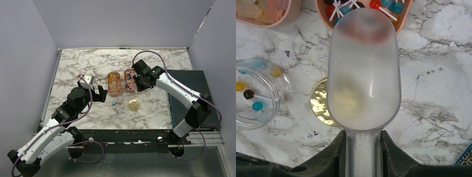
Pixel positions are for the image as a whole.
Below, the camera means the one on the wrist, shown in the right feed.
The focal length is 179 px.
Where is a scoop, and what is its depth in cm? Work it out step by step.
Position in the image: (363, 77)
Edge pixels: (329, 113), (396, 113)
Apparent size = 396 - 329 = 67 px
Actual size ≈ 4.9 cm
Distance = focal length * actual size / apparent size = 179 * 4.9 / 67 = 13.1 cm
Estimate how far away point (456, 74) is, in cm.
27.4
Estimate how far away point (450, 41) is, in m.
0.25
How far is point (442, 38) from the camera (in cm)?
25.2
